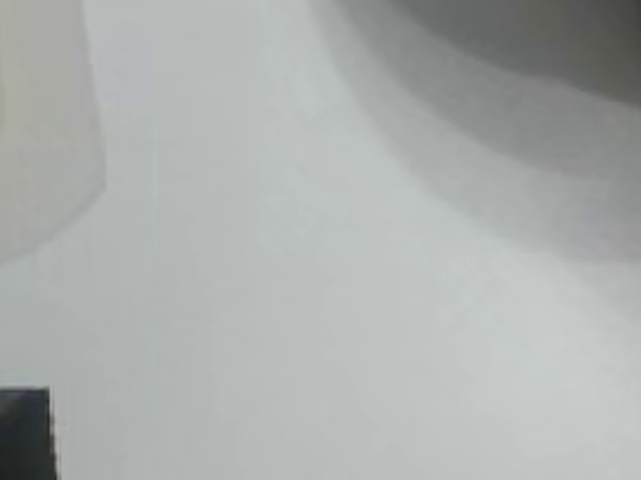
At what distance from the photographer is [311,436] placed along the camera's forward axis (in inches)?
13.37

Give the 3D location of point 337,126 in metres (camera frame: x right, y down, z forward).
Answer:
(0.004, -0.030, 0.319)

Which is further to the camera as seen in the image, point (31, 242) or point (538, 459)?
point (538, 459)

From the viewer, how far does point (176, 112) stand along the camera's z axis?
0.999 feet

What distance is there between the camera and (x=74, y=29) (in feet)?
0.921

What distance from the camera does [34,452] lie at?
0.118 metres

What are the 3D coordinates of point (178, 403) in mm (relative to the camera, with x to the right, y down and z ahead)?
(-36, 42, 321)

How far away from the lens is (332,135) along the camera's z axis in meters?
0.320

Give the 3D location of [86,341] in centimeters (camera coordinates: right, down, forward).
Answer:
(-5.7, 2.5, 30.8)

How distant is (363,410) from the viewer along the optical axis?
345 mm

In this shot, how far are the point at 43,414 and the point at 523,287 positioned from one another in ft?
0.825

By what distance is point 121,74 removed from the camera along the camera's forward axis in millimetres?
297

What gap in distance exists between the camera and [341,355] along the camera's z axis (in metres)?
0.338

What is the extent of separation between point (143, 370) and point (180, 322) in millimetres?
15

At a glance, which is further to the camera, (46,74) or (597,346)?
(597,346)

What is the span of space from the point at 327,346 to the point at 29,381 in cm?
7.9

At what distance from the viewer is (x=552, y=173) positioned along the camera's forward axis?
35.4 cm

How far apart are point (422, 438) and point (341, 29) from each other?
122 mm

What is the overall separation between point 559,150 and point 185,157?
0.113 m

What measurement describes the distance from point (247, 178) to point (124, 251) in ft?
0.118
